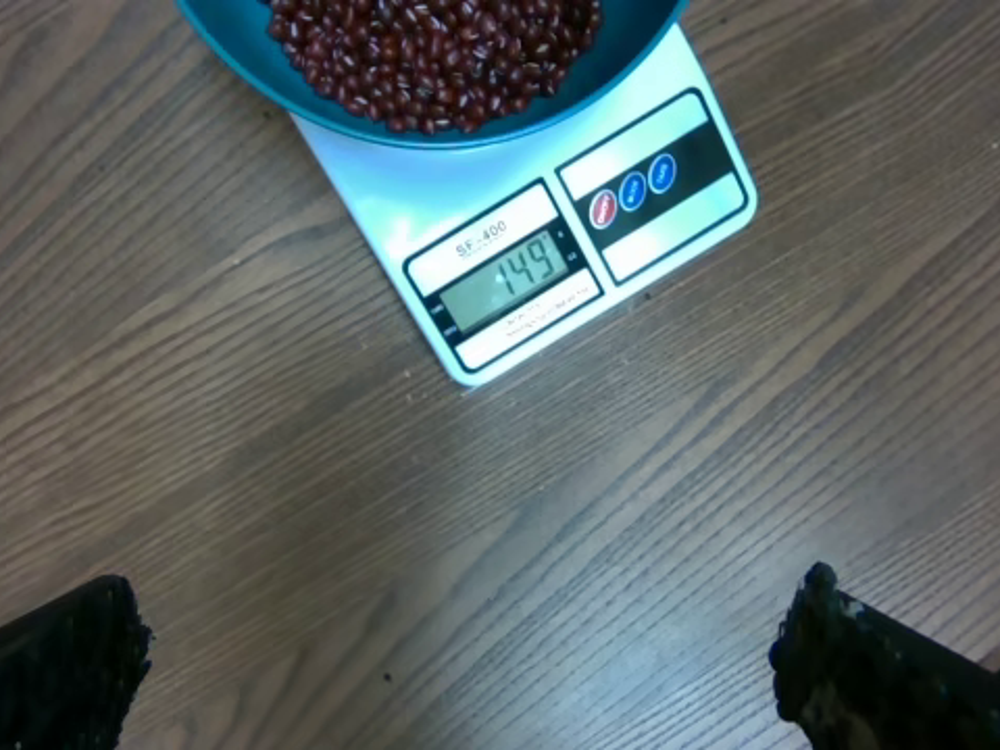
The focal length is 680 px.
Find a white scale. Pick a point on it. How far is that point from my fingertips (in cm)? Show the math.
Where the fingertips would meet: pixel (468, 616), depth ≈ 9.5 cm
White scale: pixel (521, 230), depth ≈ 27.9 cm
Ahead = object depth - fingertip depth = 27.9 - 9.5 = 18.4 cm
Right of the fingertips ≈ 2.0 cm
Down from the fingertips ≈ -9.4 cm
Distance = √(ahead² + right² + down²) = √(18.4² + 2.0² + (-9.4)²) = 20.8 cm
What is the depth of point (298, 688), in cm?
31.6
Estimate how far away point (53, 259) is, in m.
0.29
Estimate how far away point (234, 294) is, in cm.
29.4
